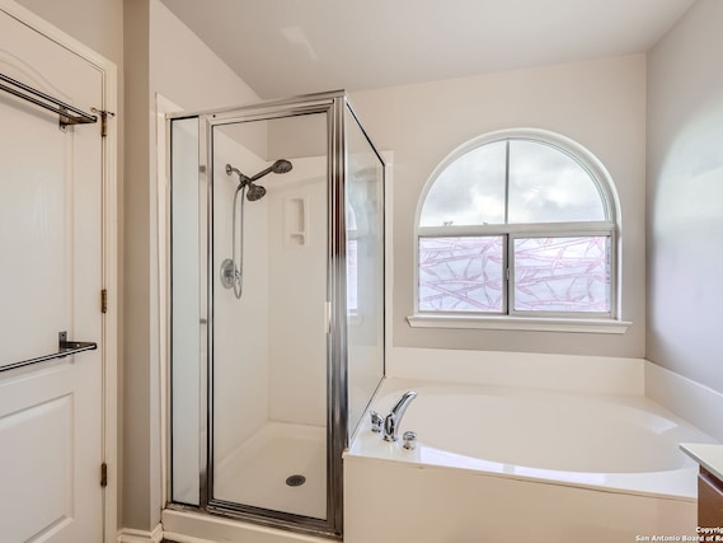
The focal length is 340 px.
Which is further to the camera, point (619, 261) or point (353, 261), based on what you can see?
point (619, 261)

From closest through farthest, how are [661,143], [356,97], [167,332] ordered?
[167,332] < [661,143] < [356,97]

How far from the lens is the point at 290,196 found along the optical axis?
6.26 ft

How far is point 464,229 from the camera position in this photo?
7.92ft

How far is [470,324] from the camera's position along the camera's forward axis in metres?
2.35

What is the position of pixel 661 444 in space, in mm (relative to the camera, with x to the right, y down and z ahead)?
(1456, 843, 1707)

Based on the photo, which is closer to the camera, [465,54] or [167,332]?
[167,332]

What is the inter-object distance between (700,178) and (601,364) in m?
1.15

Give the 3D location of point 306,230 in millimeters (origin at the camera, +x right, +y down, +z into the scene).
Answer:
(-299, -218, 1795)

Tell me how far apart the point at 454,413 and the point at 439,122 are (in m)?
1.95

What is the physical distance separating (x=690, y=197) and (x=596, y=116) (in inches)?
30.1

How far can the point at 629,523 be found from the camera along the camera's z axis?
1232 mm

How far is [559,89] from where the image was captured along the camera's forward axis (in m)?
2.23

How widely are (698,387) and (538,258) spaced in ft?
3.31

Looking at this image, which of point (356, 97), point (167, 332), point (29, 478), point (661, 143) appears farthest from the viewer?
point (356, 97)

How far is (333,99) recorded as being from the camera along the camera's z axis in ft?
4.84

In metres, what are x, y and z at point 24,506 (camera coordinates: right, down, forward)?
(-1.21, 0.84, 1.15)

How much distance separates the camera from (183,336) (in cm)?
165

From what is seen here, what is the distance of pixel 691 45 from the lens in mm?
1740

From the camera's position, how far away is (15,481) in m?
1.12

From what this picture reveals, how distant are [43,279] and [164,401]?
2.46 ft

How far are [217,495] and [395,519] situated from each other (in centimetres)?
89
